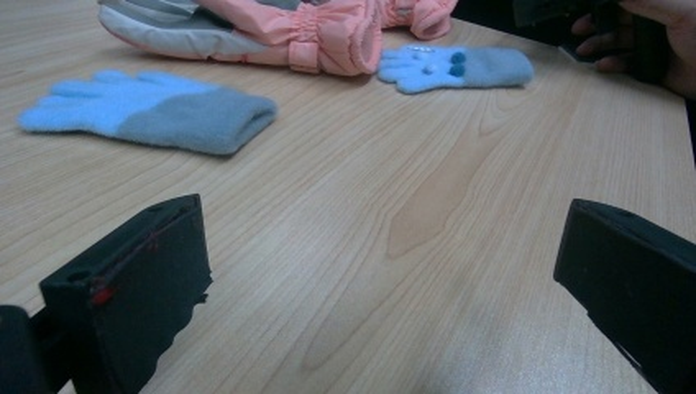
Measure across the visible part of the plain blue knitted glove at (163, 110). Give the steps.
Actual size ≈ 13.5 cm
Edge pixels: (46, 96), (268, 123)
Apparent size = sqrt((268 - 46)^2 + (123 - 96)^2) = 224 px
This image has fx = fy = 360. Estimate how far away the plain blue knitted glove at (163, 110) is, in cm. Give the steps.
Distance = focal length * actual size / apparent size = 360 * 13.5 / 224 = 21.7 cm
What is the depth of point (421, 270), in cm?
15.2
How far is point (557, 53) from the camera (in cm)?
37.8
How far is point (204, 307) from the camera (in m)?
0.130
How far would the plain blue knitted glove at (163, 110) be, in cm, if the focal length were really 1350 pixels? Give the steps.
Distance = focal length * actual size / apparent size = 1350 * 13.5 / 224 = 81.4 cm
